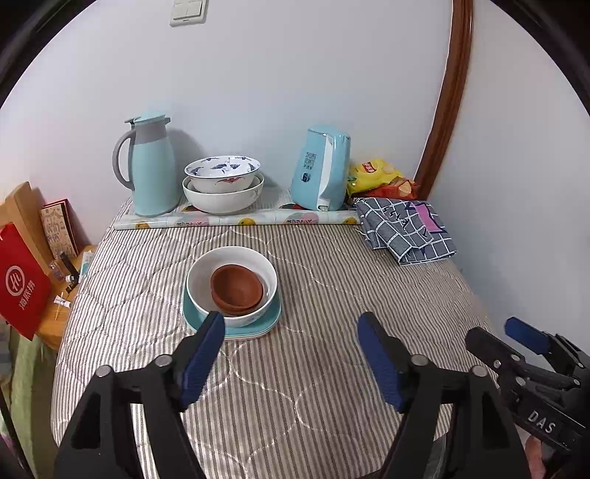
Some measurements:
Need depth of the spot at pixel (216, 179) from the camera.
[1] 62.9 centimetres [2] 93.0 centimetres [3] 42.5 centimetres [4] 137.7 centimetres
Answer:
[3] 42.5 centimetres
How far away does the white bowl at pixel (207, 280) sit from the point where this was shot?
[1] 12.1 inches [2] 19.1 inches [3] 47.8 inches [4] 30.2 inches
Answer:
[1] 12.1 inches
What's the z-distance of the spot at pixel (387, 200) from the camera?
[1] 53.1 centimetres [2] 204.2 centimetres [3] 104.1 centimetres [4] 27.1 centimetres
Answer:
[1] 53.1 centimetres
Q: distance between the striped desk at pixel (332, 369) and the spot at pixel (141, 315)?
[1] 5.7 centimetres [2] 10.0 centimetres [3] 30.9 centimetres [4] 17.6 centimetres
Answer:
[3] 30.9 centimetres
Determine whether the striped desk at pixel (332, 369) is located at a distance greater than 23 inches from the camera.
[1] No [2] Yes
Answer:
[1] No
